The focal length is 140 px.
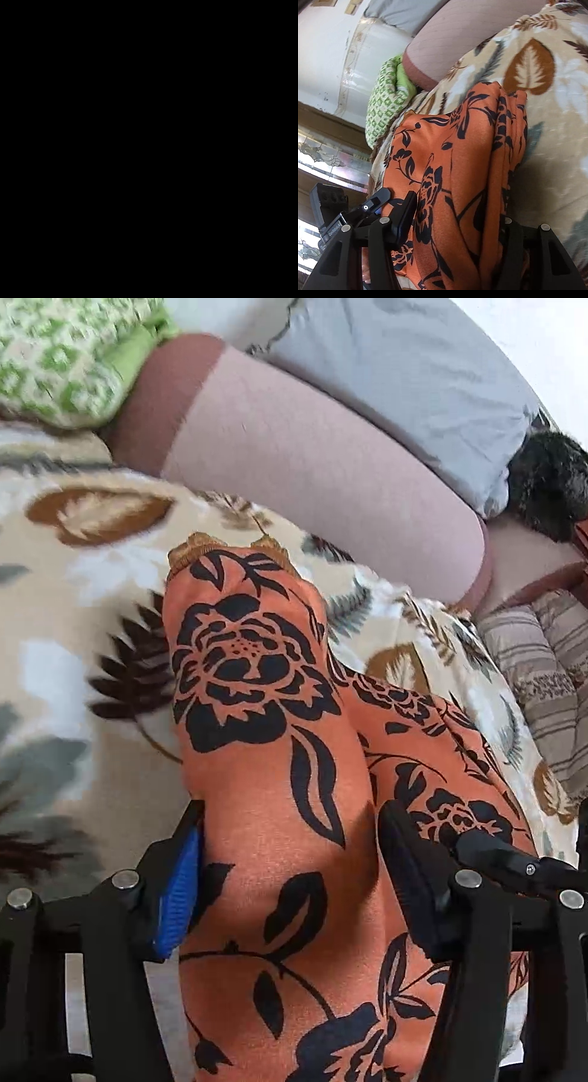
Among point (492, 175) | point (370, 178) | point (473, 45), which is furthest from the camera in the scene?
point (370, 178)

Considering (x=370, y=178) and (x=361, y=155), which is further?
(x=361, y=155)

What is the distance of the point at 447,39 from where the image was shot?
1.293ft

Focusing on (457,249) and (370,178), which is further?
(370,178)

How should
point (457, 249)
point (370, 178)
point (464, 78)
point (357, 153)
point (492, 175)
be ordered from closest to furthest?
point (457, 249), point (492, 175), point (464, 78), point (370, 178), point (357, 153)

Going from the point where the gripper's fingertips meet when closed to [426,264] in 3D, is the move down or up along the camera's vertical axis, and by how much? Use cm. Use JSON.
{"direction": "down", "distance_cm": 3.1}

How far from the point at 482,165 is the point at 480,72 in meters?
0.290

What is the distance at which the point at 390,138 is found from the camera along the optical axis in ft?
2.131

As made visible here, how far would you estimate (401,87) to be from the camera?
563 mm

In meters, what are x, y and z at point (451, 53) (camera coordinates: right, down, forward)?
(0.033, -0.343, 0.431)

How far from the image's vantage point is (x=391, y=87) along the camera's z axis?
0.568 metres

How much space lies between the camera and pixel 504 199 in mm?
75

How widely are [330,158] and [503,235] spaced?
4.362 ft

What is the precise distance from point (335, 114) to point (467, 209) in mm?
1489

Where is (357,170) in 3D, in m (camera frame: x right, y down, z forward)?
(-0.772, 0.209, 1.049)

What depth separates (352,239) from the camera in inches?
2.24

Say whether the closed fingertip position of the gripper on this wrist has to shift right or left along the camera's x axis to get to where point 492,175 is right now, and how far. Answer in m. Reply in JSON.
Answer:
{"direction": "right", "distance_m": 0.028}

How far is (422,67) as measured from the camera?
0.501 m

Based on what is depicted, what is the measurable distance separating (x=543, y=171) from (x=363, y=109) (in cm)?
138.0

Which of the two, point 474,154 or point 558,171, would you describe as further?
point 558,171

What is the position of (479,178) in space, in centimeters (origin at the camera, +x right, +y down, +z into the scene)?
(2.1, 1.9, 7.6)

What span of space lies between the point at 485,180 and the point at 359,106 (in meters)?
1.358

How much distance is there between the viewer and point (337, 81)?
0.816 m

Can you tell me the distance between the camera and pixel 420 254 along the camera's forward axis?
0.074 metres

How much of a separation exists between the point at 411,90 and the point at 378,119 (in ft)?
0.768

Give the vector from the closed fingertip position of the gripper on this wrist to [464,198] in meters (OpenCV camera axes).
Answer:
(0.010, -0.019, -0.056)

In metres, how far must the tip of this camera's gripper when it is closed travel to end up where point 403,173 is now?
0.067
